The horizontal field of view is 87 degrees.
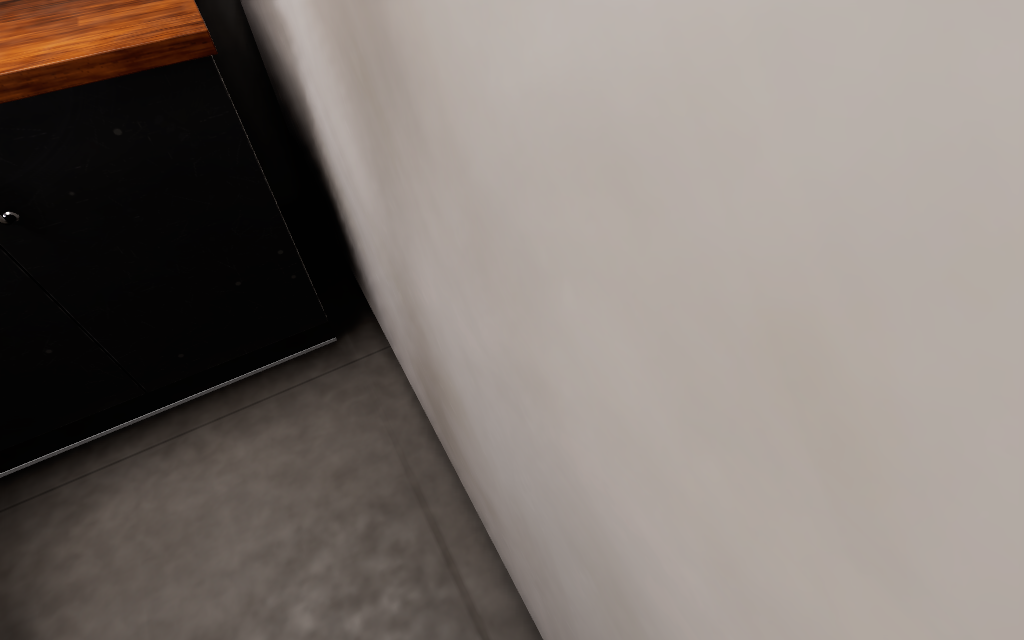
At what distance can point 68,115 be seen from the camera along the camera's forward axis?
0.862 meters

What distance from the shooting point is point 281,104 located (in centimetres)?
166.2

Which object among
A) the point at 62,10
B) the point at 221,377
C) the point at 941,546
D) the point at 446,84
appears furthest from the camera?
the point at 221,377

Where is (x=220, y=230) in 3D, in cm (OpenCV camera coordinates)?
(-60.4, -18.5, 111.7)

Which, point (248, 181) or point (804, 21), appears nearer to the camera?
point (804, 21)

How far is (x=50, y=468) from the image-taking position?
1345mm

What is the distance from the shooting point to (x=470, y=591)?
1144 millimetres

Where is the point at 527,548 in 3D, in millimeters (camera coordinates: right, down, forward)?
(24, 347, 818)

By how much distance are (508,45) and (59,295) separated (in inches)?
46.15

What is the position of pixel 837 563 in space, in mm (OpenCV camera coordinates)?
(122, 91, 202)

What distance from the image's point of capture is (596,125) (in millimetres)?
229

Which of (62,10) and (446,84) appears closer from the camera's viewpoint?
(446,84)

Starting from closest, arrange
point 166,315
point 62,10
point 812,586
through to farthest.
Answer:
point 812,586, point 62,10, point 166,315

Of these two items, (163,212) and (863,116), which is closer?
(863,116)

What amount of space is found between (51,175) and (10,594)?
0.922 meters

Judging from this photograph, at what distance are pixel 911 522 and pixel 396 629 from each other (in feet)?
3.784

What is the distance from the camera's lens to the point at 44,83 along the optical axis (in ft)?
2.596

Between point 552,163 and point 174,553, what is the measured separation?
4.440 feet

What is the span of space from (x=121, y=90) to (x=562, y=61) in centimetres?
95.3

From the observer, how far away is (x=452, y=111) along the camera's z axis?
37.5cm

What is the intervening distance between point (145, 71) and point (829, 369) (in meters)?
1.073

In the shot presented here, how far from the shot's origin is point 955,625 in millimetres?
165

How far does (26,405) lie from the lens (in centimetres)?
116.6
